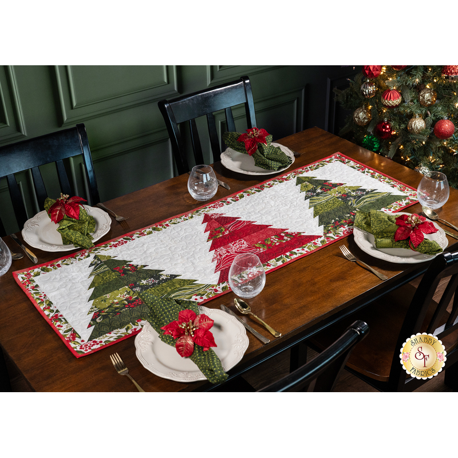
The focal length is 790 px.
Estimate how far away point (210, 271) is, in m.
2.08
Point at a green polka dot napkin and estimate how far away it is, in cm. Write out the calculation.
Pixel: (170, 314)
Edge pixels: (146, 290), (223, 380)
Size in pixels = sqrt((223 - 146)^2 + (380 - 290)^2) = 118 px
Real size: about 27.7 cm
Distance = focal length * real size / size in pixels = 790 * 27.7 / 118 = 185.4 cm
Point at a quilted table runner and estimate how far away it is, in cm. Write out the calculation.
Pixel: (205, 250)
Edge pixels: (42, 313), (391, 178)
Size in pixels = sqrt((391 - 42)^2 + (313 - 178)^2) = 374 px
Real size: about 102.9 cm
Distance = focal length * real size / size in pixels = 790 * 102.9 / 374 = 217.4 cm
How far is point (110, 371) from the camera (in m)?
1.78
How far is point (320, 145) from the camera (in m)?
2.69
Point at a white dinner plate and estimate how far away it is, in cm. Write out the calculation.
Pixel: (185, 367)
Edge pixels: (138, 359), (247, 337)
Size in pixels = sqrt((247 - 138)^2 + (359 - 337)^2) = 111 px
Real size: about 25.6 cm
Distance = focal length * real size / size in pixels = 790 * 25.6 / 111 = 182.2 cm
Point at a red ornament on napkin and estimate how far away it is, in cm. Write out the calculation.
Pixel: (190, 332)
Edge pixels: (161, 327), (212, 335)
Size in pixels = sqrt((212 - 161)^2 + (335 - 327)^2) = 52 px
Real size: about 11.8 cm
Distance = focal length * real size / size in pixels = 790 * 11.8 / 52 = 179.3 cm
